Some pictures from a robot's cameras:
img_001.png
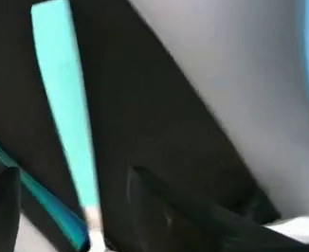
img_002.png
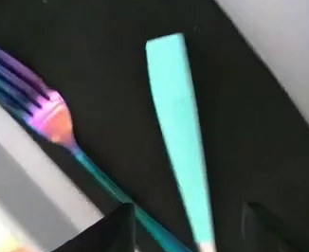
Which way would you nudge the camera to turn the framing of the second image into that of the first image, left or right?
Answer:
right
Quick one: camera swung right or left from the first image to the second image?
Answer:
left
